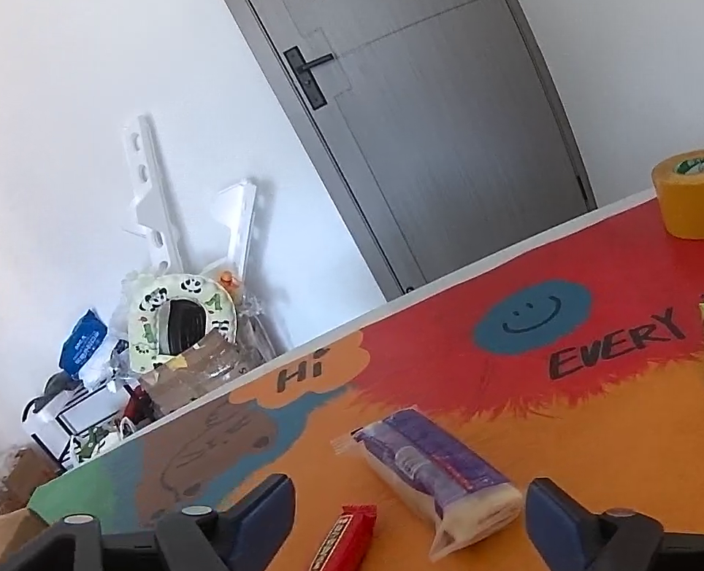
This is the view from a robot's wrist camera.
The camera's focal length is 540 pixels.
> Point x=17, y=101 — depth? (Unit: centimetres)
173.8
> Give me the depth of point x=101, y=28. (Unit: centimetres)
166.2
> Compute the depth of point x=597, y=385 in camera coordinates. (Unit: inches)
11.7
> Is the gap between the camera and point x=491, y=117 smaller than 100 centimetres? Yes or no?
No
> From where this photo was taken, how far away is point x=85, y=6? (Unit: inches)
64.2
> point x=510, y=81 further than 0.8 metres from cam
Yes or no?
Yes
